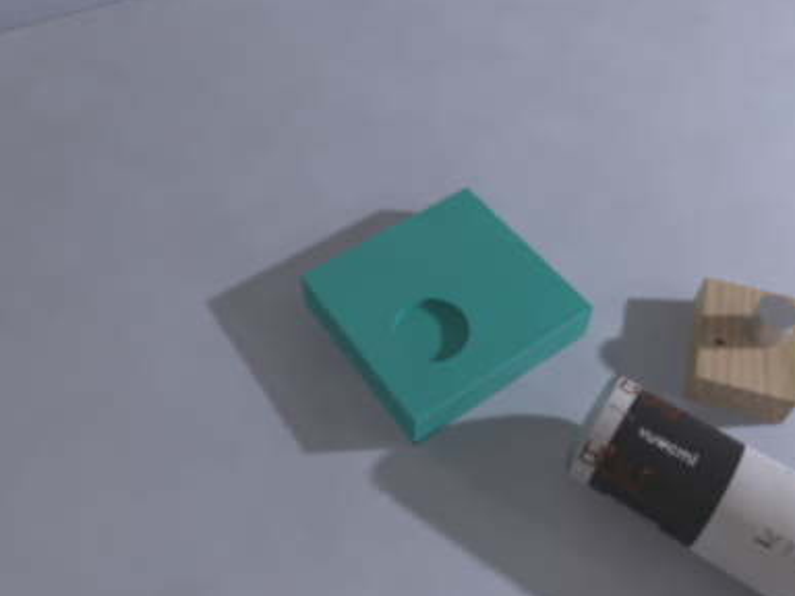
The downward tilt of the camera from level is 54°.
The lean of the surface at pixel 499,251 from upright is 90°.
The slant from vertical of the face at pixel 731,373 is 88°.
